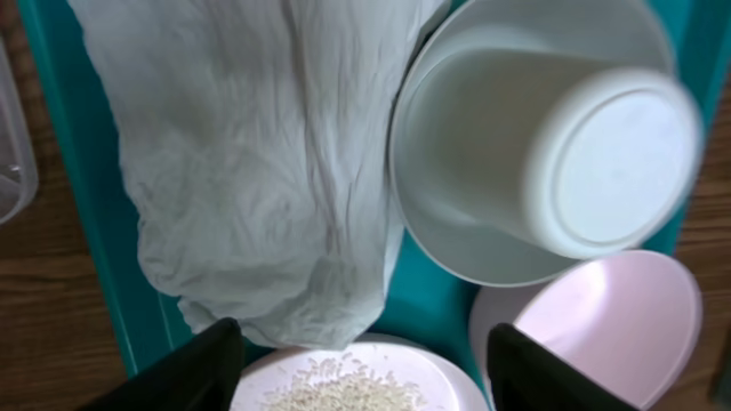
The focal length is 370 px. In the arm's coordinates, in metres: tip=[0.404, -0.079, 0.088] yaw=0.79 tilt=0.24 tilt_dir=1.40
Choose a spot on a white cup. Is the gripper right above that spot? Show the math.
White cup: at (554, 159)
Going straight down, the gripper lands at: (332, 235)
Offset right in the picture ≈ 0.052 m
Offset up in the picture ≈ 0.044 m
Picture right, in the arm's axes = (cos(yaw), sin(yaw)) = (cos(0.79), sin(0.79)) = (0.704, 0.710)
Picture up, in the arm's axes = (-sin(yaw), cos(yaw)) = (-0.710, 0.704)
Move = offset right × picture right + offset up × picture up = 0.052 × (0.704, 0.710) + 0.044 × (-0.710, 0.704) = (0.005, 0.068) m
New position = tip + move = (0.404, -0.079) + (0.005, 0.068) = (0.409, -0.011) m
Length of the move = √(0.005² + 0.068²) = 0.068 m
Lined up (within 0.02 m)? 0.068 ≥ 0.02, so no
